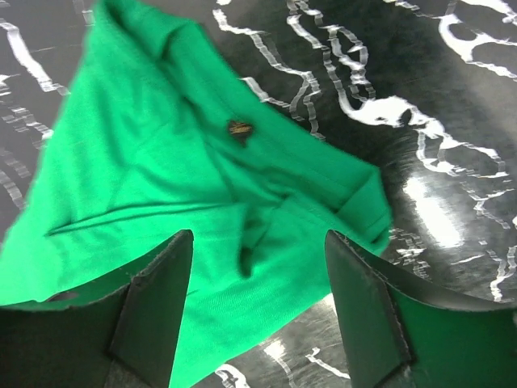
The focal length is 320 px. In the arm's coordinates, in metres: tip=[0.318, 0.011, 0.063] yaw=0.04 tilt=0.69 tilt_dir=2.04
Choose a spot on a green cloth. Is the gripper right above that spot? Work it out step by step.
Green cloth: at (142, 163)
Going straight down, the gripper lands at: (282, 213)
Offset right in the picture ≈ -0.099 m
Offset up in the picture ≈ 0.026 m
Picture right, in the arm's axes = (cos(yaw), sin(yaw)) = (cos(0.04), sin(0.04)) = (0.999, 0.040)
Picture up, in the arm's axes = (-sin(yaw), cos(yaw)) = (-0.040, 0.999)
Move = offset right * picture right + offset up * picture up = -0.099 * (0.999, 0.040) + 0.026 * (-0.040, 0.999) = (-0.100, 0.022) m
New position = tip + move = (0.318, 0.011) + (-0.100, 0.022) = (0.218, 0.033) m
Distance to move = sqrt((-0.100)^2 + 0.022^2) = 0.102 m
Lined up (within 0.02 m)? 0.102 >= 0.02, so no
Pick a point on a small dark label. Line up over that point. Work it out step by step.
Small dark label: at (241, 131)
Going straight down, the gripper lands at: (282, 213)
Offset right in the picture ≈ -0.025 m
Offset up in the picture ≈ 0.047 m
Picture right, in the arm's axes = (cos(yaw), sin(yaw)) = (cos(0.04), sin(0.04)) = (0.999, 0.040)
Picture up, in the arm's axes = (-sin(yaw), cos(yaw)) = (-0.040, 0.999)
Move = offset right * picture right + offset up * picture up = -0.025 * (0.999, 0.040) + 0.047 * (-0.040, 0.999) = (-0.027, 0.046) m
New position = tip + move = (0.318, 0.011) + (-0.027, 0.046) = (0.291, 0.057) m
Distance to move = sqrt((-0.027)^2 + 0.046^2) = 0.053 m
Already lined up (within 0.02 m)? 0.053 >= 0.02, so no
